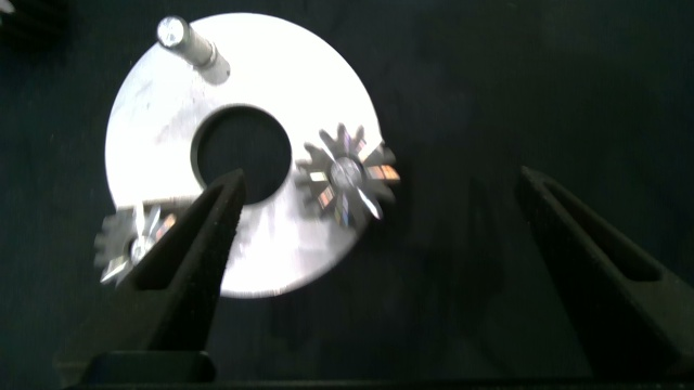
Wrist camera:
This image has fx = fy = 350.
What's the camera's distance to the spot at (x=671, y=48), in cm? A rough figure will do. 17
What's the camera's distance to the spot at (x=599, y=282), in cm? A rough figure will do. 8
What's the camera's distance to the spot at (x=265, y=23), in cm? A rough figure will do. 17
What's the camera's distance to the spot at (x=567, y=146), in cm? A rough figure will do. 17
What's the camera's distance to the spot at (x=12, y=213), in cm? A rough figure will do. 18
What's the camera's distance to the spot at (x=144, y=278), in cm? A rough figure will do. 8
